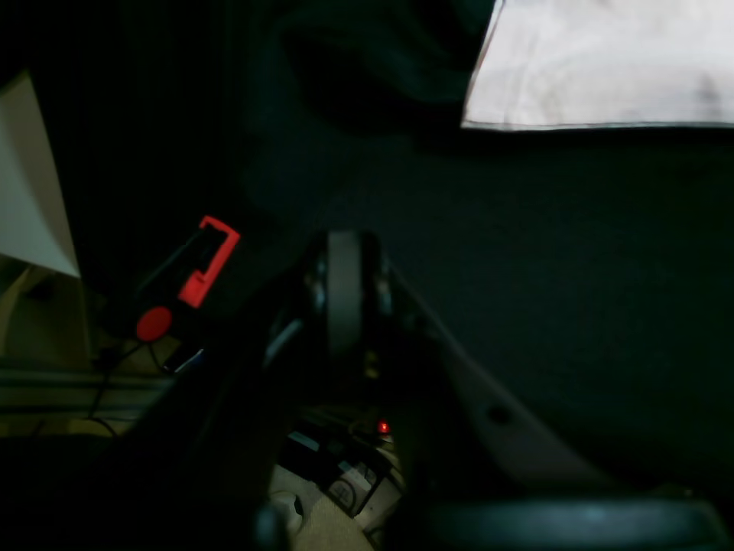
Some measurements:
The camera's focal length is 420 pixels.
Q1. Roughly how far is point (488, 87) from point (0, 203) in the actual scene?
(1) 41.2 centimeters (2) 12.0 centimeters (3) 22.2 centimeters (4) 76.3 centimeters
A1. 1

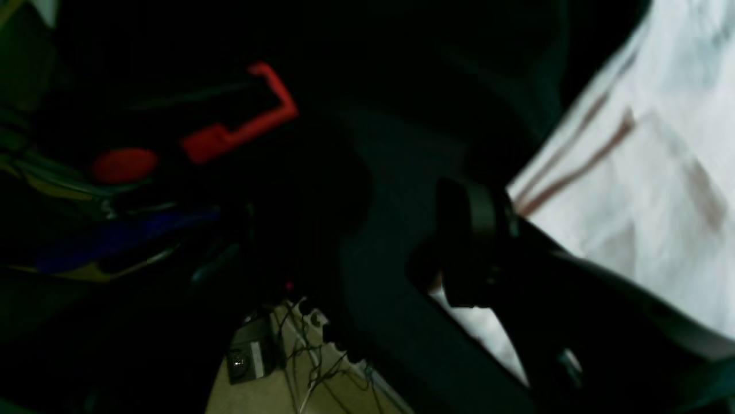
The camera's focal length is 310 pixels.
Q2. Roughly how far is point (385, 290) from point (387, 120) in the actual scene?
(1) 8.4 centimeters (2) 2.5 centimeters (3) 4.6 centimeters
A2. 1

